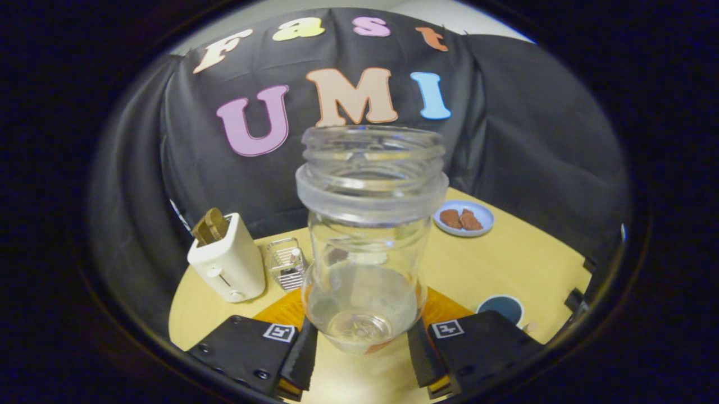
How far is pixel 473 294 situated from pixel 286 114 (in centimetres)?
81.1

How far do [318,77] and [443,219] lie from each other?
73.8cm

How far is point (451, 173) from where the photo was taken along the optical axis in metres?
0.837

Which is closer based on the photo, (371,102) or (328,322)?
(328,322)

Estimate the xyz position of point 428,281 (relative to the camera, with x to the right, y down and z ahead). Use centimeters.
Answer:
(13.4, 17.3, 33.7)

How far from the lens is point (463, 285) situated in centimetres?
30.4

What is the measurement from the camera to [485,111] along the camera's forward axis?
0.743 meters

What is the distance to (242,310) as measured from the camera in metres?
0.274

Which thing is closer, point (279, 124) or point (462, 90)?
point (279, 124)

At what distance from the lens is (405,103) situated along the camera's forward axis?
65.3 centimetres

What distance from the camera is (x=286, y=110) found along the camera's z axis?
1.752ft

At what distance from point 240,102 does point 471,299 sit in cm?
95.9

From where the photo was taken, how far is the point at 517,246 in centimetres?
34.8

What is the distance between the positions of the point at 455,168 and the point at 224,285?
1022 mm

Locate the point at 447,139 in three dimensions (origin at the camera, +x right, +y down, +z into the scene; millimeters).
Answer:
(404, -386, 769)

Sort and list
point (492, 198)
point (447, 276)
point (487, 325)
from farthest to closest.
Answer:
point (492, 198) → point (447, 276) → point (487, 325)

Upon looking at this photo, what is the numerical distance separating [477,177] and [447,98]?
51.6 cm

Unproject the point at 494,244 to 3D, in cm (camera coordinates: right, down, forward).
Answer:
(34.0, 10.5, 38.4)

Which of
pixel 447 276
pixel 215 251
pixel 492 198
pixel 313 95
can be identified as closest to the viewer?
pixel 215 251

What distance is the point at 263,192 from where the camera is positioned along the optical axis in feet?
2.061

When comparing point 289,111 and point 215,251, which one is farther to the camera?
point 289,111

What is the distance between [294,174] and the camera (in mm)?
641

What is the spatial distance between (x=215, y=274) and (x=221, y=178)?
51.0cm
